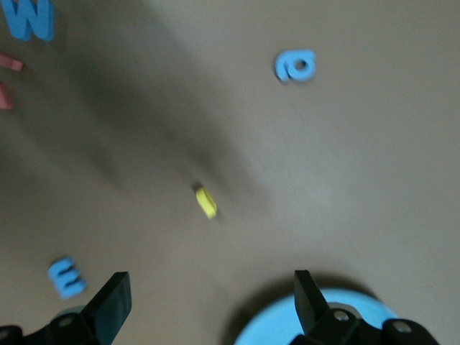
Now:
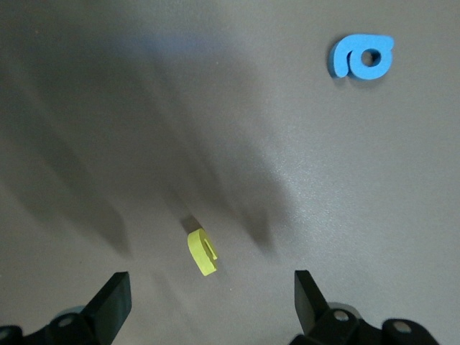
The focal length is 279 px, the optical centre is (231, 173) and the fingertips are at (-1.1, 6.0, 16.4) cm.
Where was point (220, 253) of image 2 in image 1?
[218, 202]
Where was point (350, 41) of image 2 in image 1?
[286, 55]
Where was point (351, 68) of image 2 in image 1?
[289, 73]
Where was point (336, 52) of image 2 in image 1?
[278, 63]
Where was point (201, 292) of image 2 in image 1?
[208, 233]
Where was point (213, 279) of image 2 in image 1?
[216, 222]
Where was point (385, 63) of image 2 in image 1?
[311, 68]
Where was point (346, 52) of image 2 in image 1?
[284, 63]
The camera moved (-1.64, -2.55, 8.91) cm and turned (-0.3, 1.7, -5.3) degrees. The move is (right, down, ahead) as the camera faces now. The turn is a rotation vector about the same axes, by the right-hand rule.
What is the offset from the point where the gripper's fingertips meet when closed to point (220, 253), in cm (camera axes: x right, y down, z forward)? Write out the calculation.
Match in image 1: (218, 202)
Lens distortion: small
With the camera's turn undone = (218, 202) rotated by (0.3, -1.7, 5.3) degrees = (207, 199)
Parallax in y = 199 - 253 = -54 px
Pixels from centre = 199 - 173 = 26 px
Depth = (focal length * move down - pixels from centre * move ahead) / parallax = (279 * (-2.55) - 26 * 8.91) / (-54) = (-711.45 - 231.66) / (-54) = -943.11 / (-54) = 17.5 cm
Right of the camera = (x - centre x) * depth / focal length = (220 - 231) * 17.5 / 279 = -0.7 cm
Down from the camera = (y - centre y) * depth / focal length = (253 - 173) * 17.5 / 279 = 5.0 cm
From the fingertips = (right, down, depth) - fingertips = (-0.7, 5.0, 17.5) - (-1.1, 6.0, 16.4) = (0.4, -1.0, 1.1) cm
Between the fingers? maybe
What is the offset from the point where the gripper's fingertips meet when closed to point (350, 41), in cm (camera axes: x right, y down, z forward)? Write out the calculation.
Match in image 1: (286, 55)
Lens distortion: small
With the camera's turn undone = (286, 55) rotated by (0.3, -1.7, 5.3) degrees = (288, 59)
Parallax in x = 288 - 350 = -62 px
Pixels from centre = 288 - 231 = 57 px
Depth = (focal length * move right - pixels from centre * move ahead) / parallax = (279 * (-1.64) - 57 * 8.91) / (-62) = (-457.56 - 507.87) / (-62) = -965.43 / (-62) = 15.6 cm
Right of the camera = (x - centre x) * depth / focal length = (350 - 231) * 15.6 / 279 = 6.7 cm
Down from the camera = (y - centre y) * depth / focal length = (41 - 173) * 15.6 / 279 = -7.4 cm
From the fingertips = (right, down, depth) - fingertips = (6.7, -7.4, 15.6) - (-1.1, 6.0, 16.4) = (7.8, -13.4, -0.8) cm
Between the fingers? no
